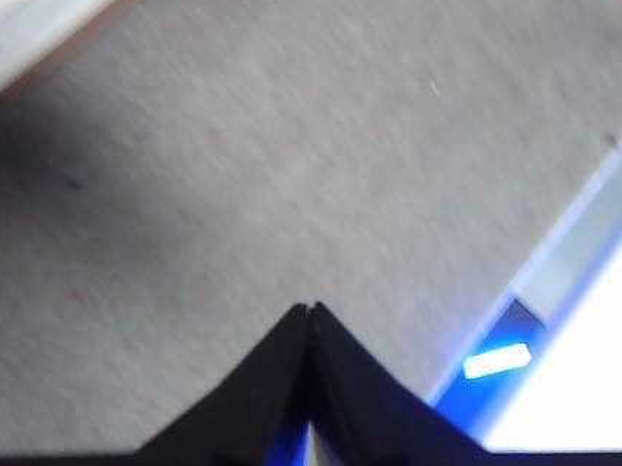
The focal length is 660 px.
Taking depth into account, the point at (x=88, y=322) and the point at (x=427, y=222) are 0.17 m apart.
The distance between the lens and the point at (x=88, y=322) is 0.29 m.
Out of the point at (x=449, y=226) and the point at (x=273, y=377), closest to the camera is the point at (x=273, y=377).
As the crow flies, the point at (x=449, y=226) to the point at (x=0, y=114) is 0.22 m.
